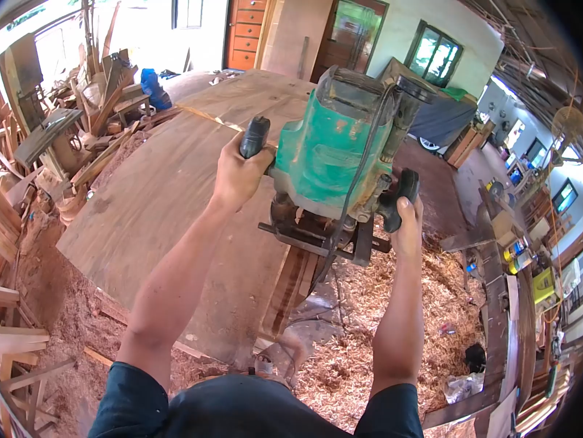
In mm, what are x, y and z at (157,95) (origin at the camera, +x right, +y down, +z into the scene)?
(-1713, -1646, 2221)

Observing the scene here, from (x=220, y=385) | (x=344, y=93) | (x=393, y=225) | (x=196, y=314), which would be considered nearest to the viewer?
(x=344, y=93)

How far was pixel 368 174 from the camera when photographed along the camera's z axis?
276 millimetres

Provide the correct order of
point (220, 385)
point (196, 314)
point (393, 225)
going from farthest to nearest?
point (196, 314), point (220, 385), point (393, 225)

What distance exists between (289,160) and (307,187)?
1.92 inches

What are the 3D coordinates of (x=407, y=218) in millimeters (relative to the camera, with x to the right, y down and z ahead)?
(166, -1, 290)

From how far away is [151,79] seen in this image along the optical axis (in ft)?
6.61

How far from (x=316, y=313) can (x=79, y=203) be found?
210.8 cm

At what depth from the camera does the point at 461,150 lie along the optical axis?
336.7 centimetres

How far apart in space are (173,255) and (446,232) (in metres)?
2.88

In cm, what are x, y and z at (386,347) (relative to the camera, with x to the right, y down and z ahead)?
(16.3, 21.0, 30.4)

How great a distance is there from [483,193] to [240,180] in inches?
95.89

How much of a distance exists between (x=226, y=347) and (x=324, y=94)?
2.282 feet

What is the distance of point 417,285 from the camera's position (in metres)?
0.32

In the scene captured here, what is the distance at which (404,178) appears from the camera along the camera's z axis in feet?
0.99

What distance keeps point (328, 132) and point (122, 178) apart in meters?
1.08

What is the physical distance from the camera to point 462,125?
118.46 inches

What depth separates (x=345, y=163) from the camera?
0.24 metres

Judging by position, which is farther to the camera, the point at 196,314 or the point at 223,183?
the point at 196,314

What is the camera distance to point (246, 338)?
0.62 meters

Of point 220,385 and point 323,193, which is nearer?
point 323,193

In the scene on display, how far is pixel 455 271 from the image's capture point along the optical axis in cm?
182.0
